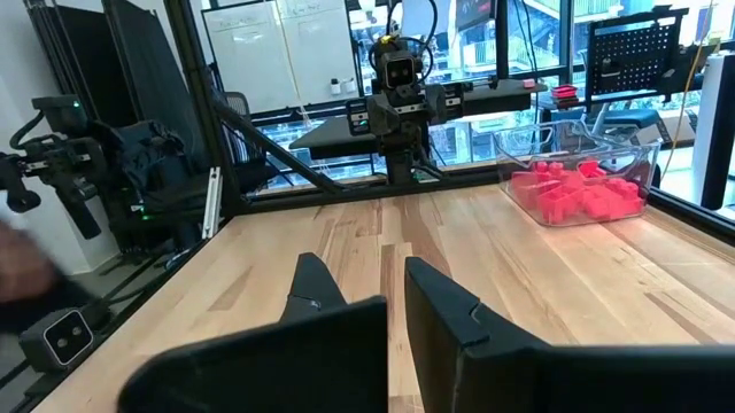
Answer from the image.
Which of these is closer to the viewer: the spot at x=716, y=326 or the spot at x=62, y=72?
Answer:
spot at x=716, y=326
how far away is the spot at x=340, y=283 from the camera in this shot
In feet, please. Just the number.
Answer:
1.5
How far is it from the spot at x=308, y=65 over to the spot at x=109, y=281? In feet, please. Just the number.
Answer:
7.6
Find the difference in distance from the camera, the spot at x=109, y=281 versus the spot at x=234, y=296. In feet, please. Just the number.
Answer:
7.1
